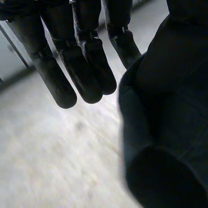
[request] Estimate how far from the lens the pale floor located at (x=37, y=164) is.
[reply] 70.5 centimetres, roughly.
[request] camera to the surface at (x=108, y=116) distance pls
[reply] It's roughly 77.7 centimetres from the lens.
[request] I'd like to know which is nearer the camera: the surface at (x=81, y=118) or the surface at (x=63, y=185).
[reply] The surface at (x=63, y=185) is in front.
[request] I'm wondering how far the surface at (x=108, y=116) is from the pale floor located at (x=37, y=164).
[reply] They're about 35.7 centimetres apart.
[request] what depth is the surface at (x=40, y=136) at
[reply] The depth is 82.0 centimetres.
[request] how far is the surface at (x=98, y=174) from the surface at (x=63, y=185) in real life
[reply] They're about 13.4 centimetres apart.
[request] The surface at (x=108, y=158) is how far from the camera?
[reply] That's 63.1 centimetres.
